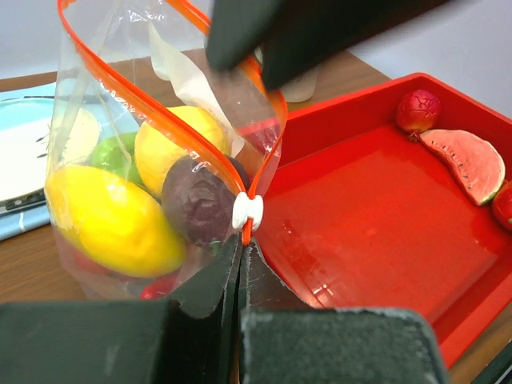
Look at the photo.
### Give me the width of the watermelon slice at (475, 163), please. (Unit: cm) A rough figure will do.
In reality, the watermelon slice at (475, 163) is 6 centimeters wide.

### How far into the scene is the red tray at (370, 224), counting from the camera (cm)? A rough figure will do.
The camera's distance to the red tray at (370, 224) comes out to 38 centimeters.

### What's the z-distance of the red fruit at (418, 111) from the camera (cm)? A rough figure will do.
From where the picture was taken, the red fruit at (418, 111) is about 48 centimeters away.

### If I'm looking through this camera, how far away is the watermelon slice at (475, 163) (cm)? A rough figure will do.
From the lens, the watermelon slice at (475, 163) is about 44 centimeters away.

